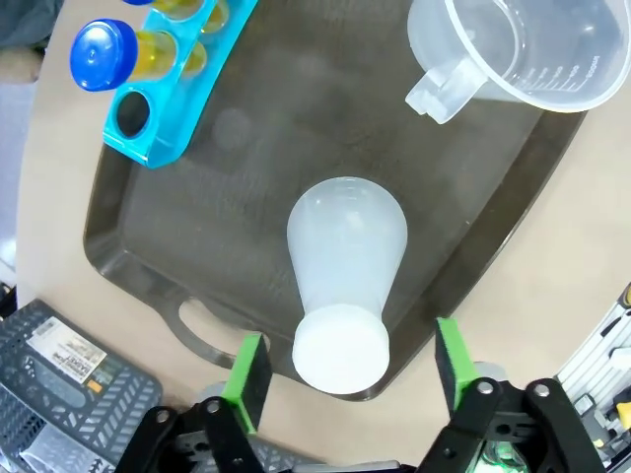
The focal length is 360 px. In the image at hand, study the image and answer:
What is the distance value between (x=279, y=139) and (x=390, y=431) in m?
0.32

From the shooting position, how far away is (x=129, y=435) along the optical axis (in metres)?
0.28

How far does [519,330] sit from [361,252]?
20.7 cm

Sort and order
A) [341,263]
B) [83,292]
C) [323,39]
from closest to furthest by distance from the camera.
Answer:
[341,263]
[323,39]
[83,292]

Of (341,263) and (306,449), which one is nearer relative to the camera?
(341,263)

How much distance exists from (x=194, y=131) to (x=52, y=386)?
0.28 m

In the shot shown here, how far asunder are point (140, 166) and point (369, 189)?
178mm

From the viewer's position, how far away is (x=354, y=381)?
0.443ft

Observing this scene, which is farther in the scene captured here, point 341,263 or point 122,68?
point 341,263

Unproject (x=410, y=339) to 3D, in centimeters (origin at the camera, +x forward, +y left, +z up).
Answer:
(27.4, -7.5, -7.8)

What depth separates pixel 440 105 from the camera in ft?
0.44

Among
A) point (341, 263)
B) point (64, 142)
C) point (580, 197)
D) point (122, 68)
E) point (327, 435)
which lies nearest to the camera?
point (122, 68)

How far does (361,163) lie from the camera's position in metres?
0.24

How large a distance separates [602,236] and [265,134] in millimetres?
295

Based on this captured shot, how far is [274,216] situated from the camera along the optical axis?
26.3 cm

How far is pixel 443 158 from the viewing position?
0.765 feet

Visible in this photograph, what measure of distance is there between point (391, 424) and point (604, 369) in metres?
0.45

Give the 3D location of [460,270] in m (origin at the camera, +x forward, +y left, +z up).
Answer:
(0.250, -0.106, -0.021)

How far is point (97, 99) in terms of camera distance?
24.1 centimetres

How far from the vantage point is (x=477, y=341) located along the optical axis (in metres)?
0.30

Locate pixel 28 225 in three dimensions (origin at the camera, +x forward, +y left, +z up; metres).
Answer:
(0.297, 0.313, 0.018)

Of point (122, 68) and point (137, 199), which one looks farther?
point (137, 199)

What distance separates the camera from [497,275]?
26.9 centimetres
